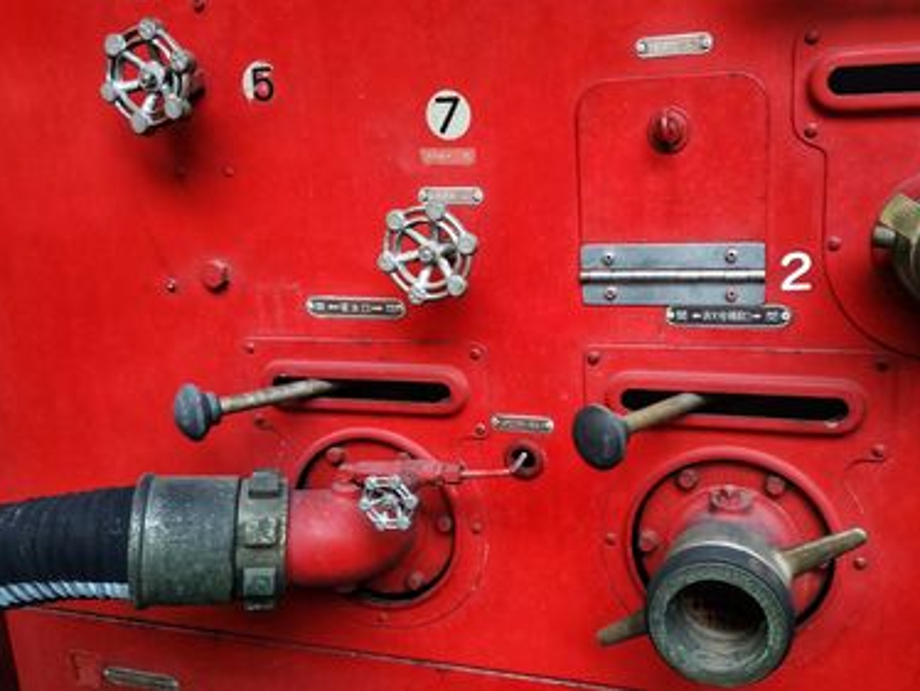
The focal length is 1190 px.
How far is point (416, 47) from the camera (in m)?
0.933
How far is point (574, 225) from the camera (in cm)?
92.5
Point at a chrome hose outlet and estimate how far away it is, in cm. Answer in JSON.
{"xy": [726, 601], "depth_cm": 89.2}
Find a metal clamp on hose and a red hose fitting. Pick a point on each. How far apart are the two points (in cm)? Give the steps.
Metal clamp on hose: at (207, 539), depth ≈ 93.0 cm
Red hose fitting: at (338, 539), depth ≈ 94.3 cm
Difference in the image plane ≈ 10.0 cm
Depth difference = 94.3 - 93.0 = 1.3 cm
Distance = √(difference in the image plane² + depth difference²) = √(10.0² + 1.3²) = 10.1 cm
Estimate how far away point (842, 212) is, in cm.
86.3
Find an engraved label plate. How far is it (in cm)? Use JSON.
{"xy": [729, 315], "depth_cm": 90.0}
